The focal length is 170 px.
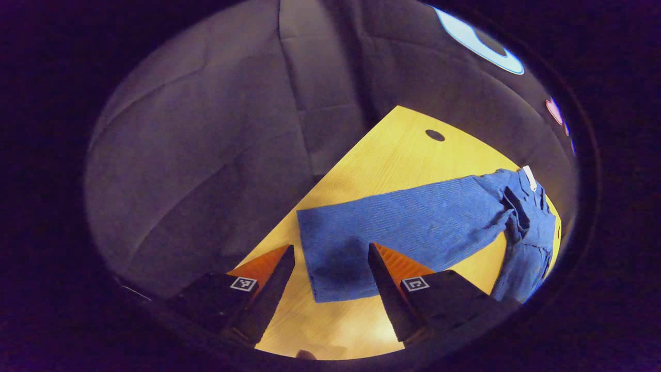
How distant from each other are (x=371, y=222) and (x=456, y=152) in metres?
0.29

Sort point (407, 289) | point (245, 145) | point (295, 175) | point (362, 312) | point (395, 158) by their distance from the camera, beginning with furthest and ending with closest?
point (295, 175) → point (245, 145) → point (395, 158) → point (362, 312) → point (407, 289)

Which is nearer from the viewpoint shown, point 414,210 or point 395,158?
point 414,210

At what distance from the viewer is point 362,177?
0.23m

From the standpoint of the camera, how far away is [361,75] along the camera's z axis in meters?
0.40

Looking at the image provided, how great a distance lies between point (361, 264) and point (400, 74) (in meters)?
0.53

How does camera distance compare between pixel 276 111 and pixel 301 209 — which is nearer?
pixel 301 209

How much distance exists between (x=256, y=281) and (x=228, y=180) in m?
0.43

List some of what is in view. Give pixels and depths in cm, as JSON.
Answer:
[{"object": "blue garment", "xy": [413, 222], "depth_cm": 17.8}, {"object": "wooden table", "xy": [392, 155], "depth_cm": 25.8}]

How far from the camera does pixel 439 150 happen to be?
0.28m

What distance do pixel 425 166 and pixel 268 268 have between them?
0.899 ft

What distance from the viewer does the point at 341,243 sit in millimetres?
167

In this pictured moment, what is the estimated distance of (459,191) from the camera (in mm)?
205

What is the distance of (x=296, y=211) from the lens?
0.631 ft

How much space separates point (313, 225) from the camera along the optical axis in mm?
181

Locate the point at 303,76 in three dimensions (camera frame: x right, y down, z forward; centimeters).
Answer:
(-7.3, -37.3, 36.9)

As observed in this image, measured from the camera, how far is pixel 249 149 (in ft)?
1.35

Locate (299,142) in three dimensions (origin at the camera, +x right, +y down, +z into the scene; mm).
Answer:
(-99, -176, 522)
